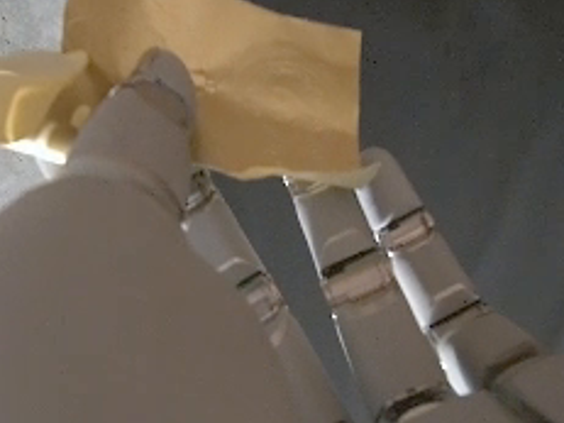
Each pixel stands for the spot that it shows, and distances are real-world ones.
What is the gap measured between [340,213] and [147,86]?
5.7cm

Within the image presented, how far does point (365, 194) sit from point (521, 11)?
375mm

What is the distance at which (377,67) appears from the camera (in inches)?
21.86

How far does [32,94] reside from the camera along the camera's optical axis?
0.372 feet

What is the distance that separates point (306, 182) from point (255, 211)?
1.869 ft

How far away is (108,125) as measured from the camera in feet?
0.31

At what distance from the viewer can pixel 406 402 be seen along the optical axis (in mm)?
108

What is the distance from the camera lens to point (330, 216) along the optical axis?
0.468ft

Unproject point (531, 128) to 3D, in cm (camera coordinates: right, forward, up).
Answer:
(19.9, 46.4, 5.7)

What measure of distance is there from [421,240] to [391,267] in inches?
0.41

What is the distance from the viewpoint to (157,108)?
10.6 centimetres

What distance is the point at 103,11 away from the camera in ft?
0.45

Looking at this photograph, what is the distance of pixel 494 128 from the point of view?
0.48m

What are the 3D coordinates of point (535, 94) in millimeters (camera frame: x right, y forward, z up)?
(198, 459, 81)

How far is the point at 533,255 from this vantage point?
476mm

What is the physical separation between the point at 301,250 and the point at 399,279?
537 millimetres

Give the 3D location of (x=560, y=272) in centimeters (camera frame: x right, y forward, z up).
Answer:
(22.9, 46.2, -5.0)

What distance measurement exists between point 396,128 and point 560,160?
5.94 inches
